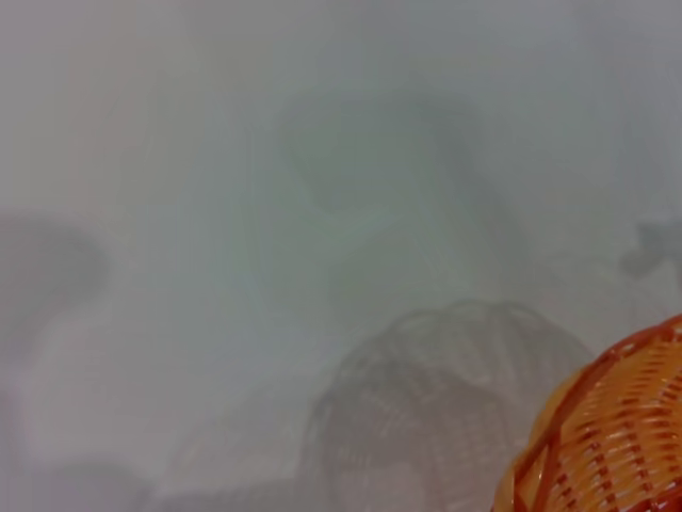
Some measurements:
measured distance the surface at (129,294) to the surface at (342,38) - 163 mm
nearest pick (the surface at (226,288), the surface at (342,38)) - the surface at (226,288)
dist the surface at (117,427) to the surface at (226,288) - 62 mm
